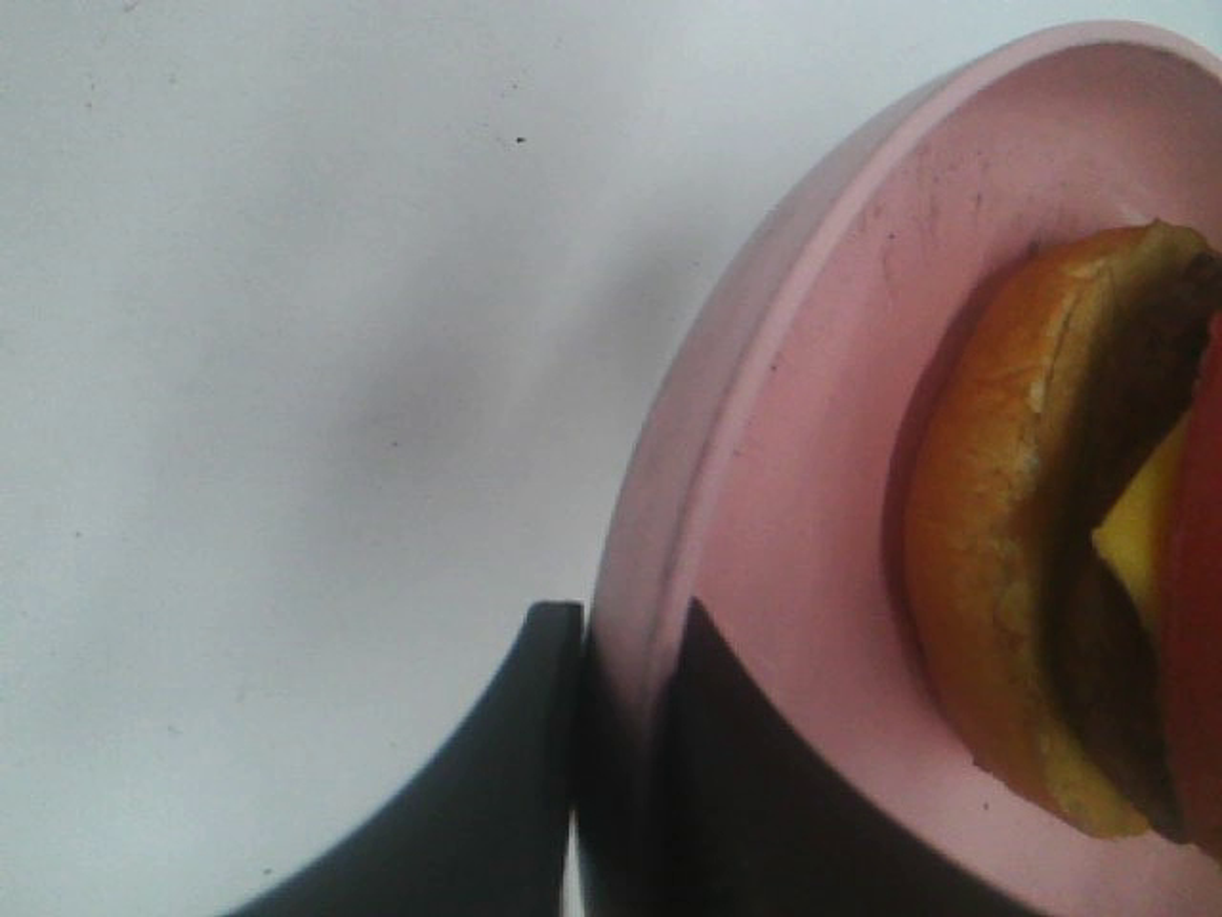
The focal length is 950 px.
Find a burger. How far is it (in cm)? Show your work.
Position in the image: (1070, 595)
Edge pixels: (1032, 802), (1075, 242)
Span in the image = √((1075 - 1032)² + (802 - 242)²) = 562 px
Physical span ≈ 8.3 cm
Depth = focal length × physical span / span in the image = 950 × 8.3 / 562 = 14.0 cm
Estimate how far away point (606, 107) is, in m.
0.270
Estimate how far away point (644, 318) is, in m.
0.280
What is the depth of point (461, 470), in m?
0.252
